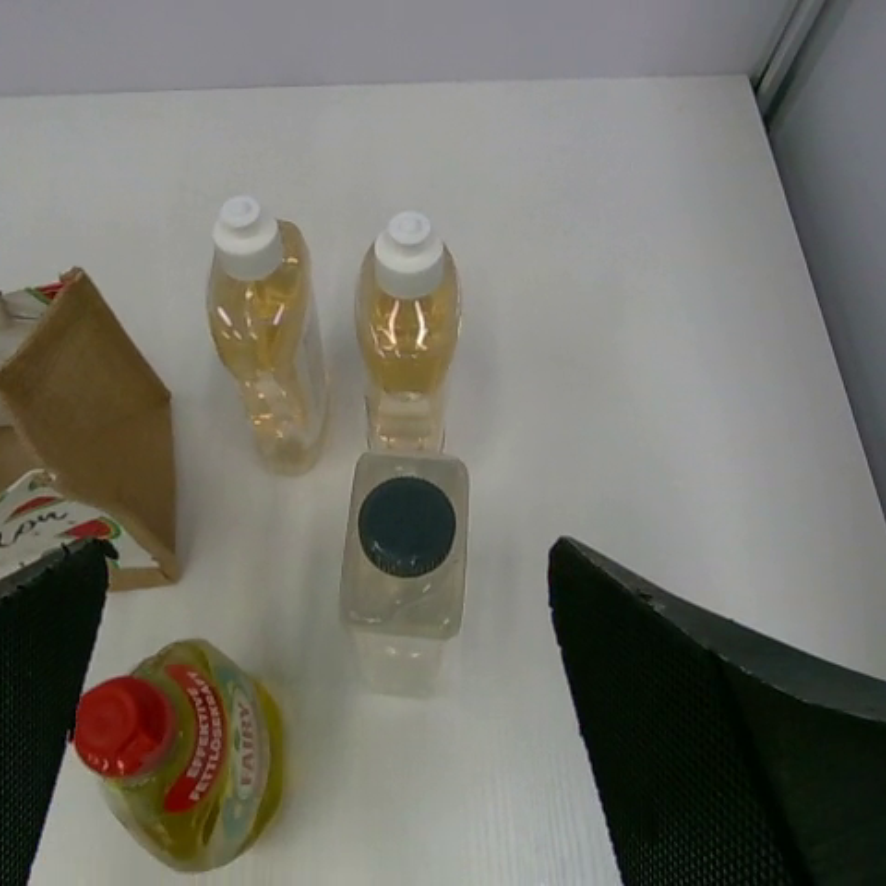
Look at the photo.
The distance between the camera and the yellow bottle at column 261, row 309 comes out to 34.1 cm.
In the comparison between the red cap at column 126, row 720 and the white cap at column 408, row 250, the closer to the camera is the red cap.
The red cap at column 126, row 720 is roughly 3.0 cm across.
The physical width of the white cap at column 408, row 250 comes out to 2.9 cm.
